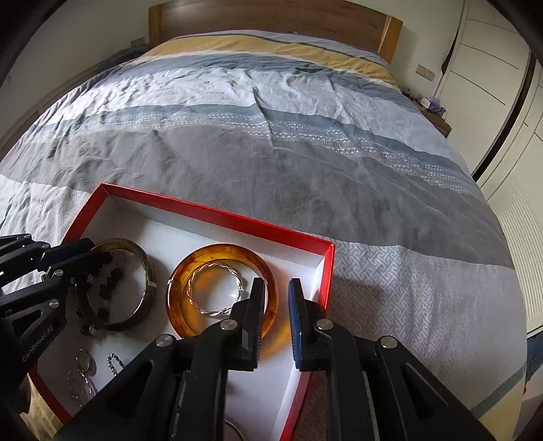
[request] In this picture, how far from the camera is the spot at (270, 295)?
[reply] 13.0 cm
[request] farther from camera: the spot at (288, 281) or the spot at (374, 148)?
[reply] the spot at (374, 148)
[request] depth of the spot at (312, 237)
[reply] 12.2 cm
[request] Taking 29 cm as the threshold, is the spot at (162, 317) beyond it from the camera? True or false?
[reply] false
